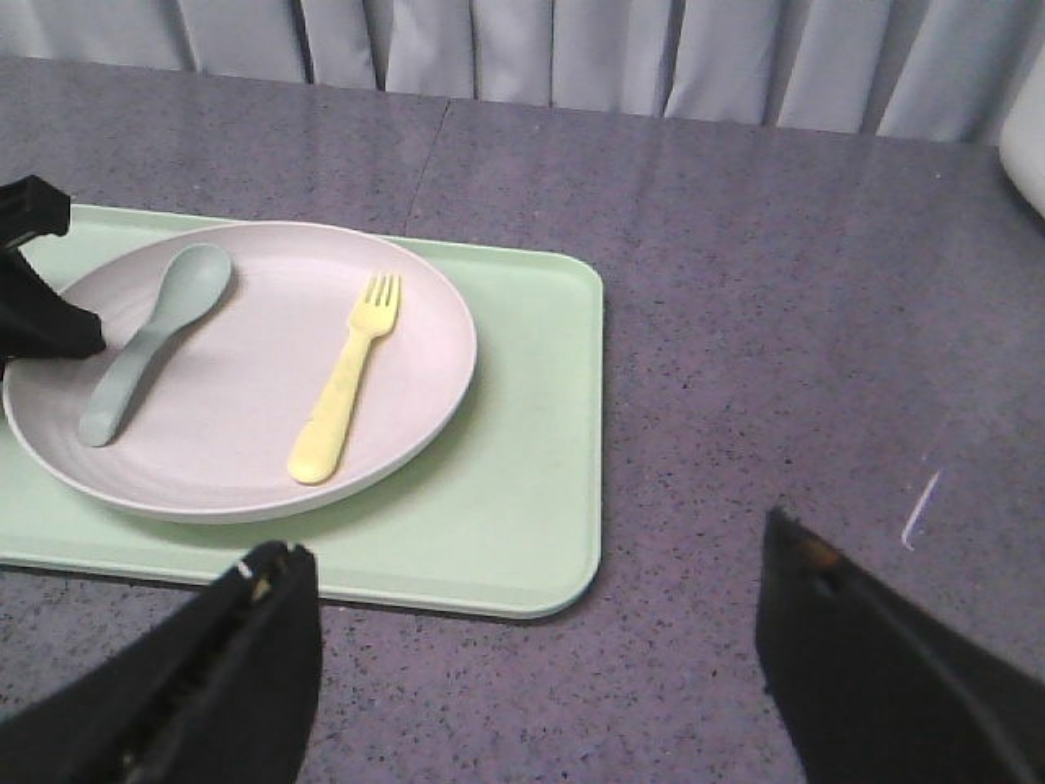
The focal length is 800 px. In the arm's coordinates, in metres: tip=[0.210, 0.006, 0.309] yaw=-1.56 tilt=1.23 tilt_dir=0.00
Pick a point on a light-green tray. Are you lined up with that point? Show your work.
Light-green tray: pixel (487, 523)
Going straight down, the gripper lands: below the image
Gap right in the image ≈ -0.014 m
Gap up in the image ≈ 0.170 m
Image right, in the arm's axes = (cos(yaw), sin(yaw)) = (cos(-1.56), sin(-1.56)) = (0.011, -1.000)
Image up, in the arm's axes = (-sin(yaw), cos(yaw)) = (1.000, 0.011)
Move = gap right · image right + gap up · image up = -0.014 · (0.011, -1.000) + 0.170 · (1.000, 0.011) = (0.170, 0.016) m
Target = tip + move = (0.210, 0.006) + (0.170, 0.016) = (0.380, 0.022) m
Length of the move = √(0.170² + 0.016²) = 0.171 m
Lined up (within 0.02 m)? 0.171 ≥ 0.02, so no
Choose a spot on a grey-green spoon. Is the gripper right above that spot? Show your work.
Grey-green spoon: pixel (198, 276)
Going straight down, the gripper lands: below the image
Gap right in the image ≈ -0.185 m
Gap up in the image ≈ 0.326 m
Image right, in the arm's axes = (cos(yaw), sin(yaw)) = (cos(-1.56), sin(-1.56)) = (0.011, -1.000)
Image up, in the arm's axes = (-sin(yaw), cos(yaw)) = (1.000, 0.011)
Move = gap right · image right + gap up · image up = -0.185 · (0.011, -1.000) + 0.326 · (1.000, 0.011) = (0.324, 0.189) m
Target = tip + move = (0.210, 0.006) + (0.324, 0.189) = (0.534, 0.195) m
Length of the move = √(0.324² + 0.189²) = 0.375 m
Lined up (within 0.02 m)? 0.375 ≥ 0.02, so no
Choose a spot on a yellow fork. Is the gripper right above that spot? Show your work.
Yellow fork: pixel (320, 440)
Going straight down, the gripper lands: below the image
Gap right in the image ≈ -0.098 m
Gap up in the image ≈ 0.215 m
Image right, in the arm's axes = (cos(yaw), sin(yaw)) = (cos(-1.56), sin(-1.56)) = (0.011, -1.000)
Image up, in the arm's axes = (-sin(yaw), cos(yaw)) = (1.000, 0.011)
Move = gap right · image right + gap up · image up = -0.098 · (0.011, -1.000) + 0.215 · (1.000, 0.011) = (0.214, 0.100) m
Target = tip + move = (0.210, 0.006) + (0.214, 0.100) = (0.424, 0.106) m
Length of the move = √(0.214² + 0.100²) = 0.236 m
Lined up (within 0.02 m)? 0.236 ≥ 0.02, so no
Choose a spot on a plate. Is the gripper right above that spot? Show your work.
Plate: pixel (201, 453)
Going straight down, the gripper lands: below the image
Gap right in the image ≈ -0.154 m
Gap up in the image ≈ 0.207 m
Image right, in the arm's axes = (cos(yaw), sin(yaw)) = (cos(-1.56), sin(-1.56)) = (0.011, -1.000)
Image up, in the arm's axes = (-sin(yaw), cos(yaw)) = (1.000, 0.011)
Move = gap right · image right + gap up · image up = -0.154 · (0.011, -1.000) + 0.207 · (1.000, 0.011) = (0.205, 0.156) m
Target = tip + move = (0.210, 0.006) + (0.205, 0.156) = (0.415, 0.162) m
Length of the move = √(0.205² + 0.156²) = 0.258 m
Lined up (within 0.02 m)? 0.258 ≥ 0.02, so no
